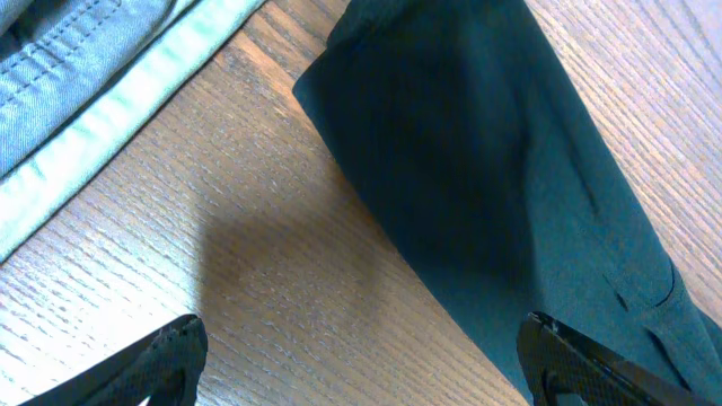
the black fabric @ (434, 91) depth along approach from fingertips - 10.5 cm
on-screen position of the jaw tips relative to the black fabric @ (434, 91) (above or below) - Below
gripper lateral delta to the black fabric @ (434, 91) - Right by 3.4 cm
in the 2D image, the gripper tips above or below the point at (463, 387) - Above
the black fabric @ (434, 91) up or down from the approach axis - Up
